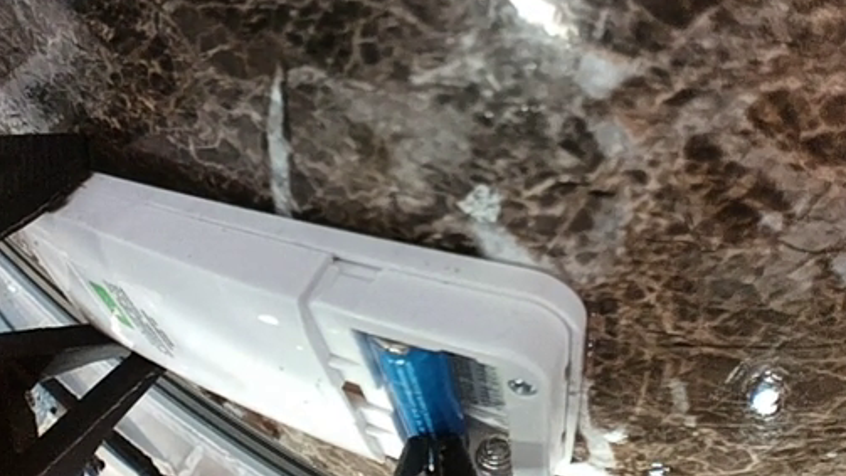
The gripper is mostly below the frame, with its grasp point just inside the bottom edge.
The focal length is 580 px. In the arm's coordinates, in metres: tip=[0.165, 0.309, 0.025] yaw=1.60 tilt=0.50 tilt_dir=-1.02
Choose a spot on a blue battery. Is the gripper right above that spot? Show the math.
Blue battery: pixel (419, 377)
Where the gripper would land: (466, 395)
Error right in the picture ≈ -0.002 m
Error up in the picture ≈ 0.028 m
Picture right, in the arm's axes = (cos(yaw), sin(yaw)) = (cos(1.60), sin(1.60)) = (-0.029, 1.000)
Picture up, in the arm's axes = (-sin(yaw), cos(yaw)) = (-1.000, -0.029)
Move = error right · picture right + error up · picture up = -0.002 · (-0.029, 1.000) + 0.028 · (-1.000, -0.029) = (-0.028, -0.003) m
New position = tip + move = (0.165, 0.309) + (-0.028, -0.003) = (0.137, 0.306) m
Length of the move = √((-0.028)² + (-0.003)²) = 0.028 m
Lined up (within 0.02 m)? 0.028 ≥ 0.02, so no
